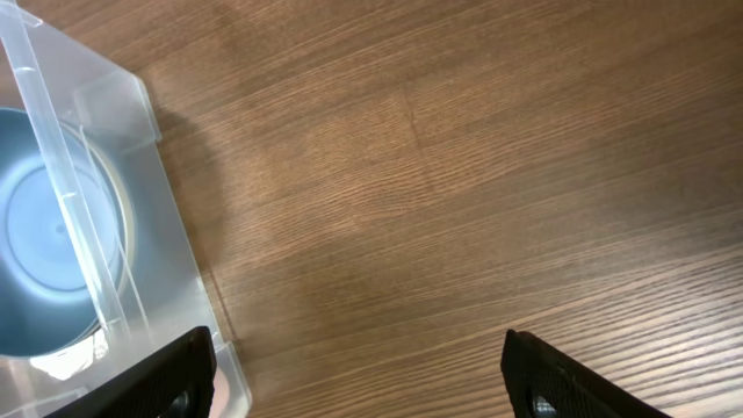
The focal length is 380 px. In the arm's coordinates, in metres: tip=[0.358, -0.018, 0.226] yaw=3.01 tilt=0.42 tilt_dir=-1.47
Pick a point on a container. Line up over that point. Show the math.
Container: pixel (105, 296)
Going straight down, the gripper lands at: (397, 241)
Offset right in the image ≈ -0.173 m
Offset up in the image ≈ -0.023 m
Image right, in the arm's axes = (cos(yaw), sin(yaw)) = (cos(3.01), sin(3.01)) = (-0.991, 0.131)
Image up, in the arm's axes = (-sin(yaw), cos(yaw)) = (-0.131, -0.991)
Move = offset right · image right + offset up · image up = -0.173 · (-0.991, 0.131) + (-0.023) · (-0.131, -0.991) = (0.174, 0.000) m
Target = tip + move = (0.358, -0.018) + (0.174, 0.000) = (0.532, -0.018) m
Distance to move = √(0.174² + 0.000²) = 0.174 m
Already lined up (within 0.02 m)? 0.174 ≥ 0.02, so no
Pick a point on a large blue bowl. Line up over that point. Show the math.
Large blue bowl: pixel (48, 312)
Going straight down, the gripper lands at: (397, 241)
Offset right in the image ≈ -0.315 m
Offset up in the image ≈ -0.068 m
Image right, in the arm's axes = (cos(yaw), sin(yaw)) = (cos(3.01), sin(3.01)) = (-0.991, 0.131)
Image up, in the arm's axes = (-sin(yaw), cos(yaw)) = (-0.131, -0.991)
Move = offset right · image right + offset up · image up = -0.315 · (-0.991, 0.131) + (-0.068) · (-0.131, -0.991) = (0.321, 0.026) m
Target = tip + move = (0.358, -0.018) + (0.321, 0.026) = (0.679, 0.008) m
Distance to move = √(0.321² + 0.026²) = 0.322 m
Already lined up (within 0.02 m)? 0.322 ≥ 0.02, so no
